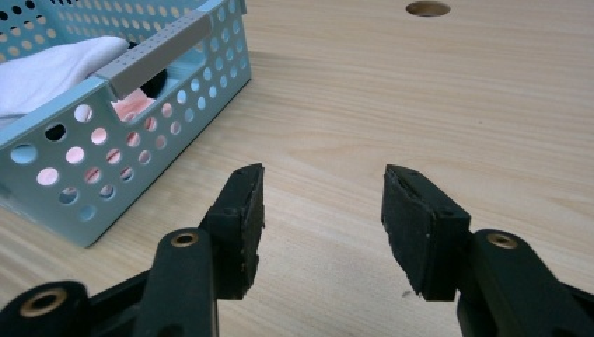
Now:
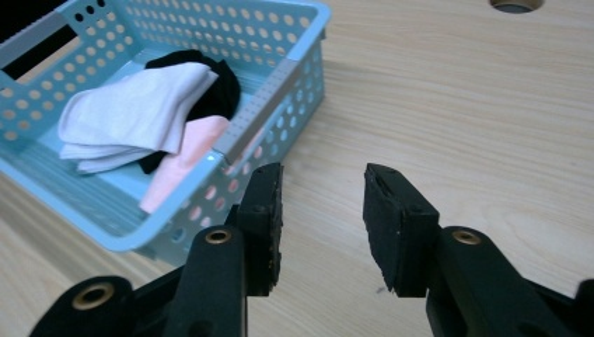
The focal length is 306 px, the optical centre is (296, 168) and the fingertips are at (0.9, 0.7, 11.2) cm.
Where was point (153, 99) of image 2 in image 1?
[59, 69]
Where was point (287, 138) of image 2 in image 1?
[206, 107]
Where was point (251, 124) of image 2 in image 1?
[146, 56]
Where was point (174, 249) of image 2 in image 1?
[44, 196]
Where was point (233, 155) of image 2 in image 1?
[121, 83]
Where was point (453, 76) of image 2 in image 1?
[373, 61]
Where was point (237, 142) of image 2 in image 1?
[126, 70]
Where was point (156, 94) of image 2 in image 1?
[63, 65]
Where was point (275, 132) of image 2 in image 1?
[188, 94]
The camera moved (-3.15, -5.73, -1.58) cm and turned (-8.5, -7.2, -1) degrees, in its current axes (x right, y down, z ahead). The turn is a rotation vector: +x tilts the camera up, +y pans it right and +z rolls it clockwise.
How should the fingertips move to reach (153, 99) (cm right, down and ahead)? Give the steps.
Same point in image 1: (59, 69)
Lens distortion: small
Without the rotation = (59, 69) rotated by (8.5, 7.2, 1) degrees = (106, 23)
Shift in y = 23 − 99 = -76 px
Pixels from centre = 23 − 168 = -145 px
Depth = (focal length × move down − pixels from centre × move ahead) ÷ shift = (306 × (-5.73) − (-145) × (-1.58)) ÷ (-76) = (-1753.38 − 229.1) ÷ (-76) = -1982.48 ÷ (-76) = 26.1 cm
Right of the camera = (x − centre x) × depth ÷ focal length = (153 − 296) × 26.1 ÷ 306 = -12.2 cm
Down from the camera = (y − centre y) × depth ÷ focal length = (99 − 168) × 26.1 ÷ 306 = -5.9 cm
From the fingertips = (right, down, depth) − fingertips = (-12.2, -5.9, 26.1) − (0.9, 0.7, 11.2) = (-13.1, -6.6, 14.9) cm
Would the fingertips close on that exact spot? no
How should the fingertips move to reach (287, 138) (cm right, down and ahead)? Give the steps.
Same point in image 1: (206, 107)
Lens distortion: small
Without the rotation = (206, 107) rotated by (8.5, 7.2, 1) degrees = (245, 59)
Shift in y = 59 − 138 = -79 px
Pixels from centre = 59 − 168 = -109 px
Depth = (focal length × move down − pixels from centre × move ahead) ÷ shift = (306 × (-5.73) − (-109) × (-1.58)) ÷ (-79) = (-1753.38 − 172.22) ÷ (-79) = -1925.6 ÷ (-79) = 24.4 cm
Right of the camera = (x − centre x) × depth ÷ focal length = (287 − 296) × 24.4 ÷ 306 = -0.7 cm
Down from the camera = (y − centre y) × depth ÷ focal length = (138 − 168) × 24.4 ÷ 306 = -2.4 cm
From the fingertips = (right, down, depth) − fingertips = (-0.7, -2.4, 24.4) − (0.9, 0.7, 11.2) = (-1.6, -3.1, 13.2) cm
Would the fingertips close on that exact spot? no
